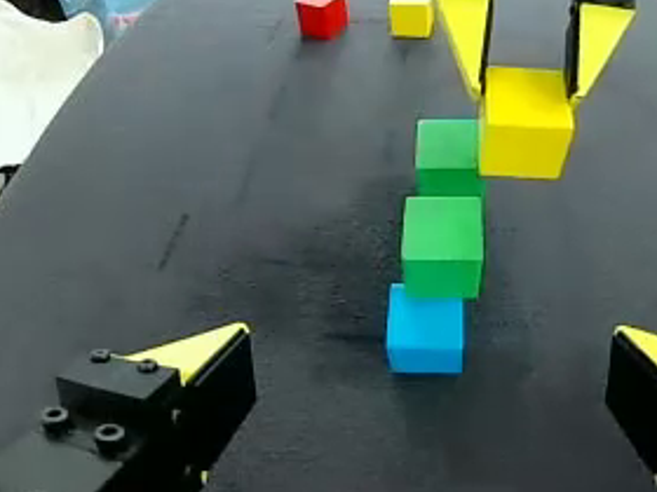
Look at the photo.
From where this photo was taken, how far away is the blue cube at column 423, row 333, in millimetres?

The depth is 193 mm.

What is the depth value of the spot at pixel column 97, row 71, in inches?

The depth is 16.4 in.

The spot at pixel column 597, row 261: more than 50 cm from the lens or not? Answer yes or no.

No.

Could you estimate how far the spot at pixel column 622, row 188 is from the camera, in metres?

That's 0.245 m.

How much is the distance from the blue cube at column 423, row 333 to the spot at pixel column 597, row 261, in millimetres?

Straight line: 106 mm.

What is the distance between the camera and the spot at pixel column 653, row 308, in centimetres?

Estimated at 20.4 cm.

